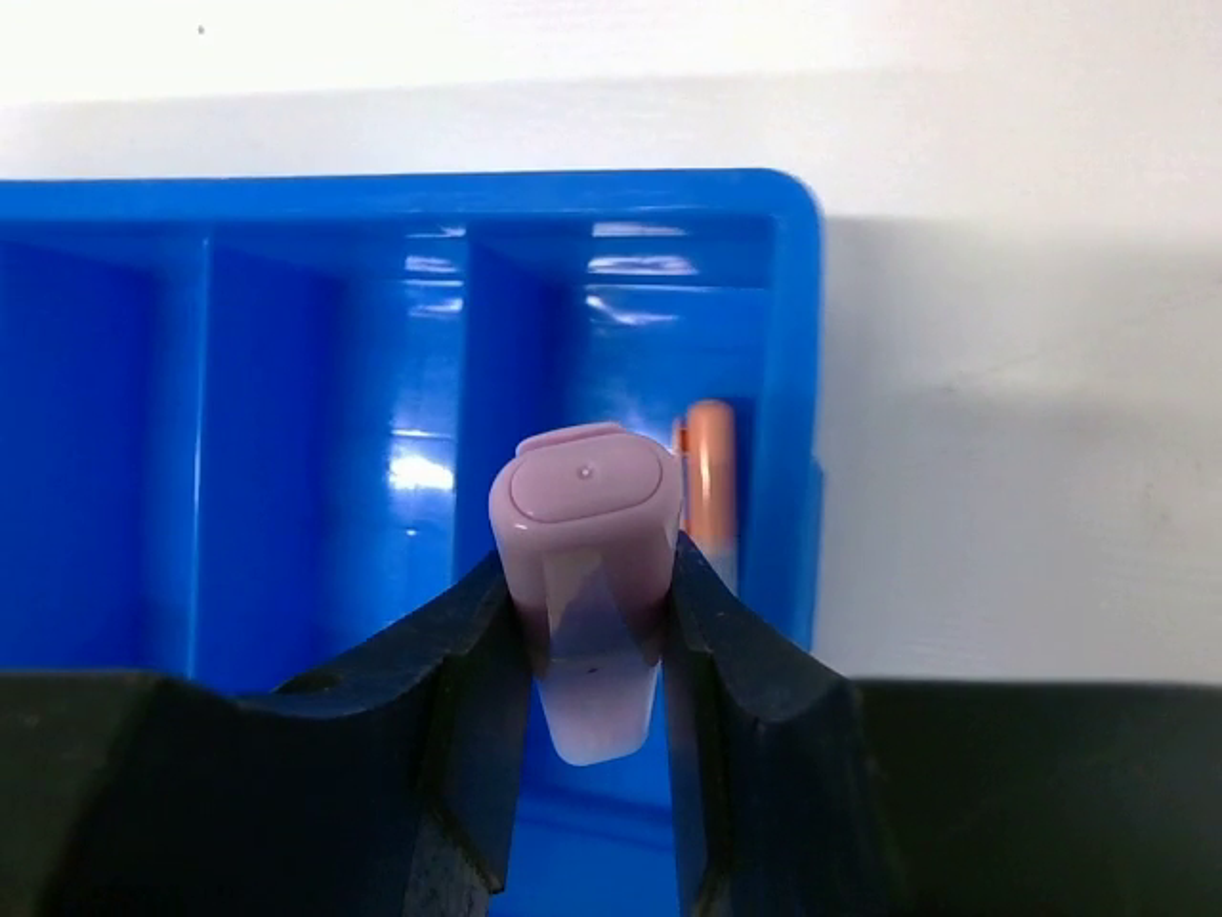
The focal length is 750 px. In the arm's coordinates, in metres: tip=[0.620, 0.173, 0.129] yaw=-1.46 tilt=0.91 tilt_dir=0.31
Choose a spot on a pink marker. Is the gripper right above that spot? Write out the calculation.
Pink marker: pixel (590, 547)
Spot straight below the gripper: (685, 516)
Error right in the image ≈ 0.013 m (as if seen from straight overhead; perspective puts the point's pixel left of the landing spot)
Error up in the image ≈ 0.006 m (as if seen from straight overhead; perspective puts the point's pixel below the landing spot)
Image right, in the arm's axes = (cos(yaw), sin(yaw)) = (cos(-1.46), sin(-1.46)) = (0.111, -0.994)
Image up, in the arm's axes = (-sin(yaw), cos(yaw)) = (0.994, 0.111)
Move = error right × image right + error up × image up = 0.013 × (0.111, -0.994) + 0.006 × (0.994, 0.111) = (0.007, -0.012) m
Target = tip + move = (0.620, 0.173) + (0.007, -0.012) = (0.627, 0.161) m
Length of the move = √(0.007² + (-0.012)²) = 0.014 m
Lined up (within 0.02 m)? 0.014 < 0.02, so yes
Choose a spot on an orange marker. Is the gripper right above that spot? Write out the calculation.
Orange marker: pixel (709, 478)
Spot straight below the gripper: (685, 516)
Error right in the image ≈ 0.012 m
Error up in the image ≈ 0.014 m
Image right, in the arm's axes = (cos(yaw), sin(yaw)) = (cos(-1.46), sin(-1.46)) = (0.111, -0.994)
Image up, in the arm's axes = (-sin(yaw), cos(yaw)) = (0.994, 0.111)
Move = error right × image right + error up × image up = 0.012 × (0.111, -0.994) + 0.014 × (0.994, 0.111) = (0.015, -0.010) m
Target = tip + move = (0.620, 0.173) + (0.015, -0.010) = (0.635, 0.163) m
Length of the move = √(0.015² + (-0.010)²) = 0.018 m
Lined up (within 0.02 m)? 0.018 < 0.02, so yes
